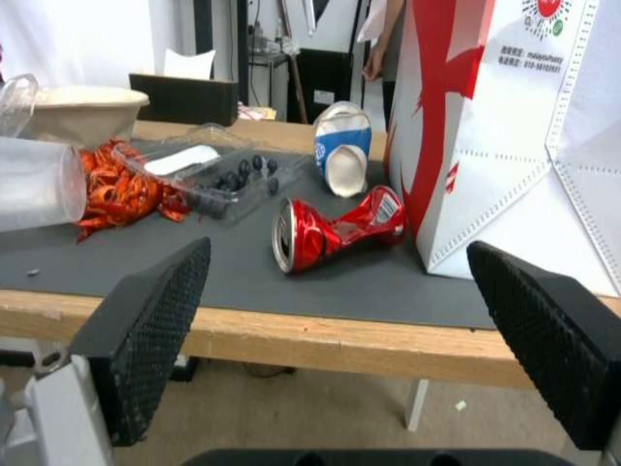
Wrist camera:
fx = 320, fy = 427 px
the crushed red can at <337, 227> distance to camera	32.2 centimetres
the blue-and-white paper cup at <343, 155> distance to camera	45.3 centimetres
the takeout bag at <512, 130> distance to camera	26.1 centimetres
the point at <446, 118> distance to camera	28.7 centimetres
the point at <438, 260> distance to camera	31.4 centimetres
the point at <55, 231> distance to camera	33.0 centimetres
